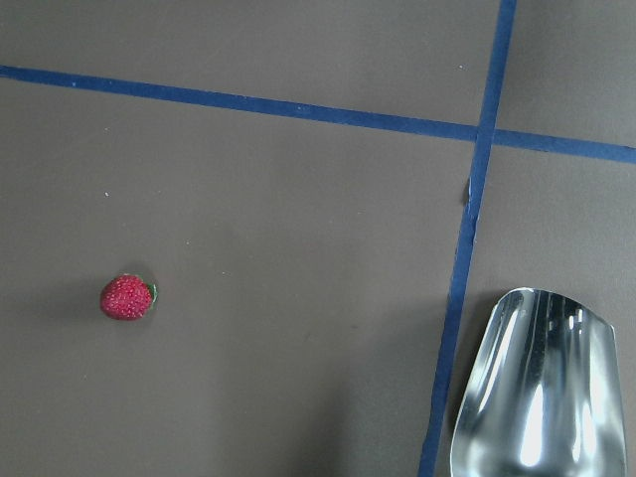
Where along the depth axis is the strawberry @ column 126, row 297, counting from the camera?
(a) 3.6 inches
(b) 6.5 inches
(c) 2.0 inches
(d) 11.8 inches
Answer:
d
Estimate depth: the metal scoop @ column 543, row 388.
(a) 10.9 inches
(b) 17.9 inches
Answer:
a
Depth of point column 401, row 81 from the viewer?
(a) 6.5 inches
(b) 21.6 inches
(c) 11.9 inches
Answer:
c
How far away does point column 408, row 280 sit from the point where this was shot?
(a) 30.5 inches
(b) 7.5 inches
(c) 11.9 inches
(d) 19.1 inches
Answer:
c
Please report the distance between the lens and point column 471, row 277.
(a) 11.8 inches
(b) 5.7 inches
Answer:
a
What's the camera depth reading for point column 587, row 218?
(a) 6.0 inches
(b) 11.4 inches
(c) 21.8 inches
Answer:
b
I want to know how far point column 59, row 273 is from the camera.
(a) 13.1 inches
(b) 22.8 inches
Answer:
a
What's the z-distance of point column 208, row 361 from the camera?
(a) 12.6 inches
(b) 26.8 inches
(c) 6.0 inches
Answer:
a
